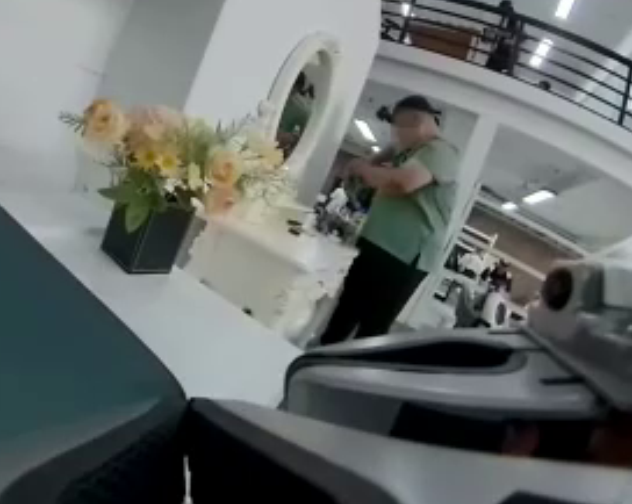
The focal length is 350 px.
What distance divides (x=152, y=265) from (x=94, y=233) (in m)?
0.134

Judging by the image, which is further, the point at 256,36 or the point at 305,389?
the point at 256,36

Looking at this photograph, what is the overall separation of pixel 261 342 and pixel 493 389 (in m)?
0.401

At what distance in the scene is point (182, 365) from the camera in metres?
0.343

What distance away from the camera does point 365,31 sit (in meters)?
1.960

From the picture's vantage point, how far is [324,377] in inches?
4.93

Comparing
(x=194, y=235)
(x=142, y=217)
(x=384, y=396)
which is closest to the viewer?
(x=384, y=396)

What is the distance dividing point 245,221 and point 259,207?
0.275 feet

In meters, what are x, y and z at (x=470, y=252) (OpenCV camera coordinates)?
(1.904, 0.012, 4.504)

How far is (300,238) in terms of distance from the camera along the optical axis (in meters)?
1.486

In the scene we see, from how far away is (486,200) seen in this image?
175.62 inches

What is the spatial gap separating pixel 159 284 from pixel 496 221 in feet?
15.417

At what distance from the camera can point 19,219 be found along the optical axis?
39.2 centimetres

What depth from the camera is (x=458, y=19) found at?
13.378ft

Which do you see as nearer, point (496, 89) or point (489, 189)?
point (496, 89)

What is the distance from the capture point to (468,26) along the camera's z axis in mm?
4054

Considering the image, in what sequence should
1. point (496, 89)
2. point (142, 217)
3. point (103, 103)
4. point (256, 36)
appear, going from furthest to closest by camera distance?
1. point (496, 89)
2. point (256, 36)
3. point (142, 217)
4. point (103, 103)

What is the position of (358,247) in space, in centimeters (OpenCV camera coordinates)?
(22.0, -2.3, 187.4)

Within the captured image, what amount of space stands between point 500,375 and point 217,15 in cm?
62.4

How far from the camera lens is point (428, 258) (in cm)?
179.7

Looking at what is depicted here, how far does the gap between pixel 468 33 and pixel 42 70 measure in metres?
4.867

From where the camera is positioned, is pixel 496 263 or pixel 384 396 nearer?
pixel 384 396

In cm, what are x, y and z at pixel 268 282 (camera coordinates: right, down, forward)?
(-14.4, 9.5, 109.8)
